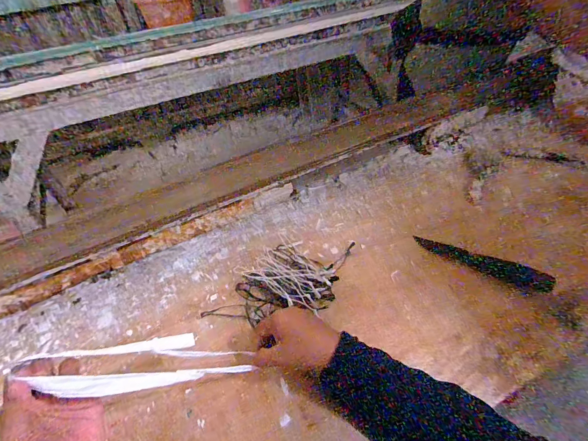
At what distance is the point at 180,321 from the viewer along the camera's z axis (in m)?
0.48

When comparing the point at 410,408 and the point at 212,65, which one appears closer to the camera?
the point at 410,408

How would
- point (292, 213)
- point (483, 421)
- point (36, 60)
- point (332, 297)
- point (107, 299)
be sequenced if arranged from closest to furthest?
point (483, 421) → point (332, 297) → point (107, 299) → point (292, 213) → point (36, 60)

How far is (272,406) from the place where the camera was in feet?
1.29

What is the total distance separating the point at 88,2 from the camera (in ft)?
6.21

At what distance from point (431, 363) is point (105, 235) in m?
0.55

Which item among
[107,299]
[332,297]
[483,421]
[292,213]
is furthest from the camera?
[292,213]

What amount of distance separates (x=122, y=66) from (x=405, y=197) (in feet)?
4.24

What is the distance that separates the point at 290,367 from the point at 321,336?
5.5 centimetres

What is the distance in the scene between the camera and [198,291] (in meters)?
0.52

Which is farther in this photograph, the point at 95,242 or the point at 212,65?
the point at 212,65

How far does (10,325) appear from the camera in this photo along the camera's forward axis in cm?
49.4

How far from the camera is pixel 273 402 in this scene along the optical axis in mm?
395

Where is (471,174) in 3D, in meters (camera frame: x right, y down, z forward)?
(0.372, -0.095, 0.672)

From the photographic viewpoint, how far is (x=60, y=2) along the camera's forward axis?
1.85 m

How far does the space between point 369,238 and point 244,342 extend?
0.918ft

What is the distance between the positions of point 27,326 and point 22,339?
2.1cm

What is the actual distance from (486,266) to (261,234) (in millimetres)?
365

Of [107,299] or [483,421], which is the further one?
[107,299]

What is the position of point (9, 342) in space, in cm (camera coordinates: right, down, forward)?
(-42.4, 18.2, 47.7)

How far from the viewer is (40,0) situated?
181.8cm

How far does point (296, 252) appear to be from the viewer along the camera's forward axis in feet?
1.82

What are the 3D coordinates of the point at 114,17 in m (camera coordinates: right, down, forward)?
(-1.084, -1.231, 1.941)
